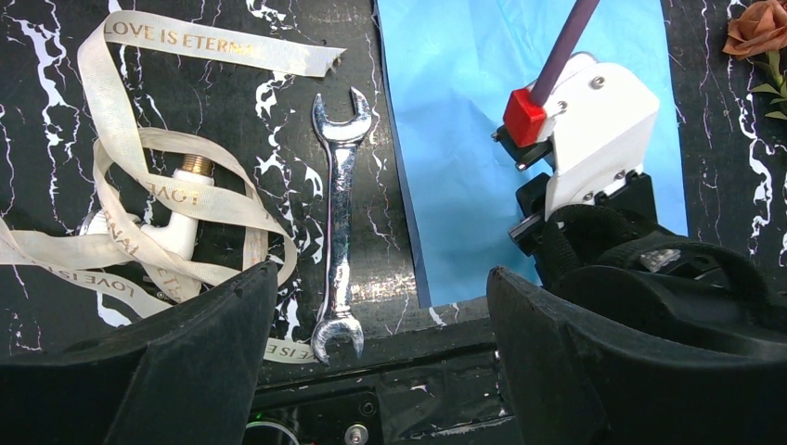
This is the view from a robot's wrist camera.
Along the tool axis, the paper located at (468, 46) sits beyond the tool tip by 0.251 metres.
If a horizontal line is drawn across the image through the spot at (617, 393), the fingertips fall above it.
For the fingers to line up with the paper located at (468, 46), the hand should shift 0.072 metres to the right.
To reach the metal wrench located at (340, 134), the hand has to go left.
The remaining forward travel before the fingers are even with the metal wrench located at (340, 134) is 0.177 metres.
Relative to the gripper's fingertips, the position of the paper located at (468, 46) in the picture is higher.
